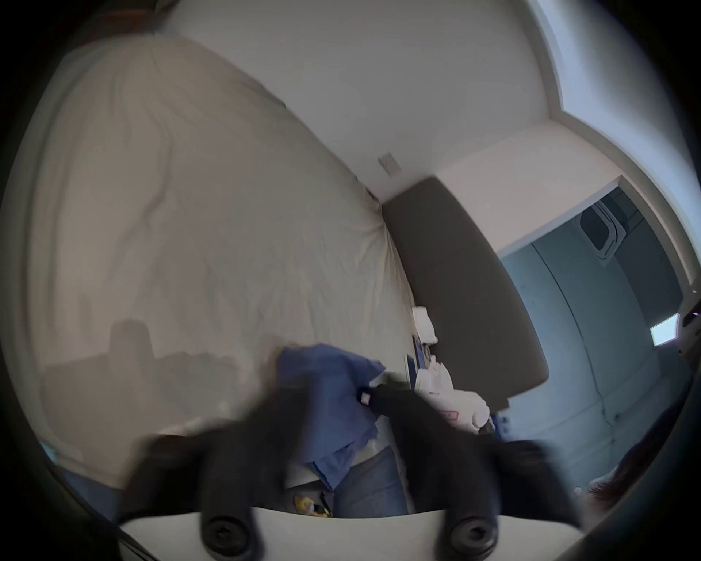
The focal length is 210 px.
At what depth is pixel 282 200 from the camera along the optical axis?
0.470m

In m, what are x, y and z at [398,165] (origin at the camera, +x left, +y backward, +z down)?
(-0.346, -1.325, -0.841)

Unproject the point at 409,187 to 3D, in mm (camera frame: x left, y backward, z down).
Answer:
(-460, -1485, -744)

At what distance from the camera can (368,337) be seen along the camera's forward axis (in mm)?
522

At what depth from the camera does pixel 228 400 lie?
18.9cm

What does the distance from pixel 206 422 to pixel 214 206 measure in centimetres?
32.0

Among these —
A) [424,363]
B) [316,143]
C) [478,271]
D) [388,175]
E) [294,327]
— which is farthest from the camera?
[388,175]

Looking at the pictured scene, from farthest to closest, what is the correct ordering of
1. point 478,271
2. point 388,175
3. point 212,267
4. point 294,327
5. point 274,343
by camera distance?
point 388,175 → point 478,271 → point 294,327 → point 274,343 → point 212,267

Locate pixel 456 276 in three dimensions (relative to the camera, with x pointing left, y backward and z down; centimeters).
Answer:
(-53.1, -95.4, -2.5)

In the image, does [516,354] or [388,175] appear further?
[388,175]

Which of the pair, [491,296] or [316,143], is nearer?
[491,296]

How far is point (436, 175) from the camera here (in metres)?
1.391

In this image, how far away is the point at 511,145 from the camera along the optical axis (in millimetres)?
1040

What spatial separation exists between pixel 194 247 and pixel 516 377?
1.058 m

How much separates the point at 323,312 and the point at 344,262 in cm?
22.3

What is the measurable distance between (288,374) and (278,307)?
11.2cm

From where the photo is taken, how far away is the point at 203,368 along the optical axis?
7.22 inches

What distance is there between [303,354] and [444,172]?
163.9 centimetres

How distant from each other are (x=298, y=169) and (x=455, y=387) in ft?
3.486

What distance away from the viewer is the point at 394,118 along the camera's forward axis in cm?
103.5

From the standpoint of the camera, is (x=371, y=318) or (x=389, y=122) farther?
(x=389, y=122)

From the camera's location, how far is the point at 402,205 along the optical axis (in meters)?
1.402

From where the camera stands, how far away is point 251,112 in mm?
534
